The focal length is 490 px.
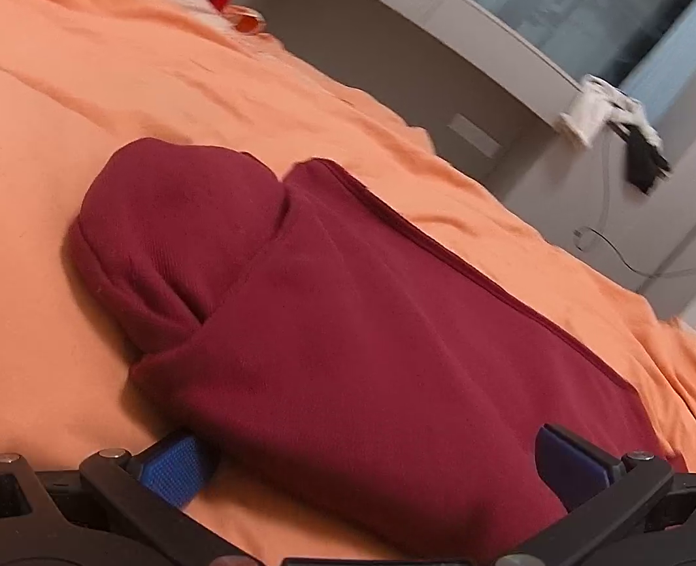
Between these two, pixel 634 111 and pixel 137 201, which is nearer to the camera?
pixel 137 201

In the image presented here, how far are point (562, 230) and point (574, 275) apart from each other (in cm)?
125.5

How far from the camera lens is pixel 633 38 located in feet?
7.08

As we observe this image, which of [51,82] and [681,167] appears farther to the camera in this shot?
[681,167]

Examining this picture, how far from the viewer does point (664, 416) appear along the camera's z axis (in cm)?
46.6

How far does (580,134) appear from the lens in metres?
1.60

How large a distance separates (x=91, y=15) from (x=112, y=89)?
0.24 meters

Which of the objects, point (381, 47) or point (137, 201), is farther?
point (381, 47)

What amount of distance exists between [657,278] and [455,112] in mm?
1216

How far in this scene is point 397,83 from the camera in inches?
87.86

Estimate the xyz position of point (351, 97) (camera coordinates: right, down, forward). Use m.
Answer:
(0.005, -0.482, 1.215)

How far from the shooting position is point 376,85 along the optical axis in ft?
7.39

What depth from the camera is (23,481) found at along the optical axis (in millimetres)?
73

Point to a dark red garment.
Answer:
(346, 330)

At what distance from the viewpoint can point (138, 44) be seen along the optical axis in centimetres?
41.0

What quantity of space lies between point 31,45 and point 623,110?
202.1 centimetres

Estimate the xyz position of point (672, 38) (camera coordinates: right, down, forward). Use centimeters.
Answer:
(153.3, -122.9, 178.6)

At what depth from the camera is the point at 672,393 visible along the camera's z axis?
0.50 m
